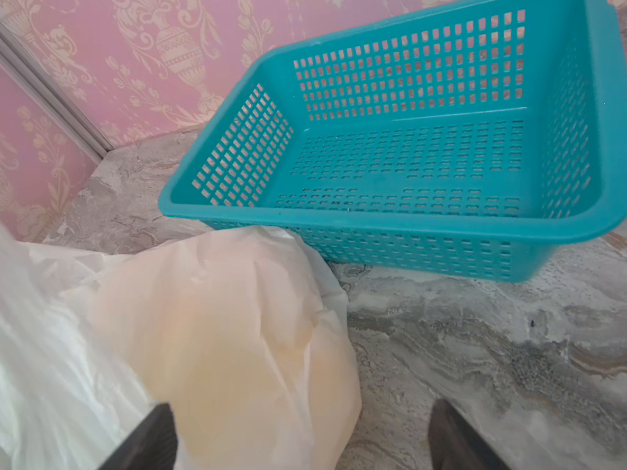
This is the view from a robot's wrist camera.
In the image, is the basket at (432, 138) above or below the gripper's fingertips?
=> above
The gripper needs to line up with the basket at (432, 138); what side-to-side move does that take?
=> right 15.2 cm
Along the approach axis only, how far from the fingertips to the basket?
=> ~34.4 cm
